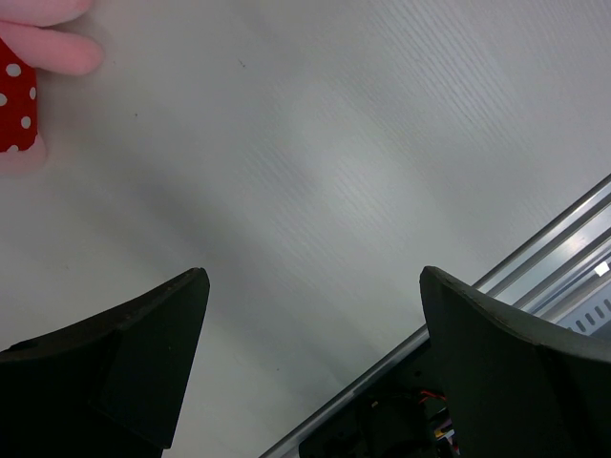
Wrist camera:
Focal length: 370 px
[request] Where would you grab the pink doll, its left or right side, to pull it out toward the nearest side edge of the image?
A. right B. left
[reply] B. left
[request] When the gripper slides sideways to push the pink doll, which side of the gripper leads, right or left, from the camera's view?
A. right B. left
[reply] B. left
